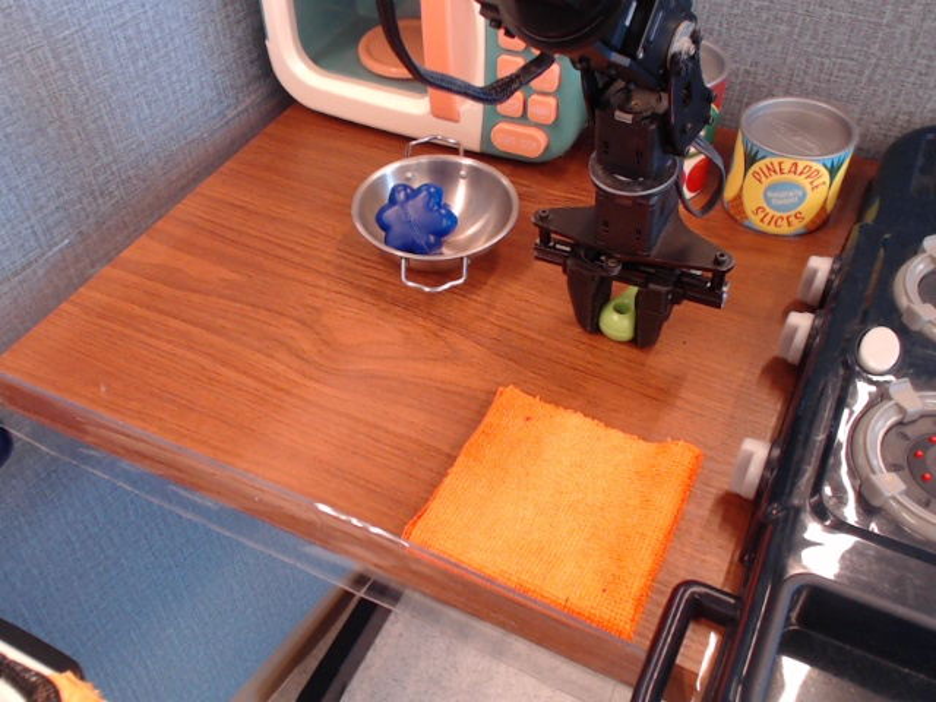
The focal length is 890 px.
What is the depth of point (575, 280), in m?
0.460
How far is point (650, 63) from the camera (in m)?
0.332
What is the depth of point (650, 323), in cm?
45.8
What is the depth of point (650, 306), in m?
0.448
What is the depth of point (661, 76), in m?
0.348
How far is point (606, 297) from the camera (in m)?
0.492
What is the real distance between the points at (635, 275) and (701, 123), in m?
0.086
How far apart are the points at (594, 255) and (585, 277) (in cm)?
1.4
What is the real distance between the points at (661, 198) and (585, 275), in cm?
5.9
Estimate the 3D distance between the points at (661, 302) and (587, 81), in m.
0.120
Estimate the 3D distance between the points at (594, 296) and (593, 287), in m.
0.009
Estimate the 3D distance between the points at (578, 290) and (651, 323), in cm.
4.1
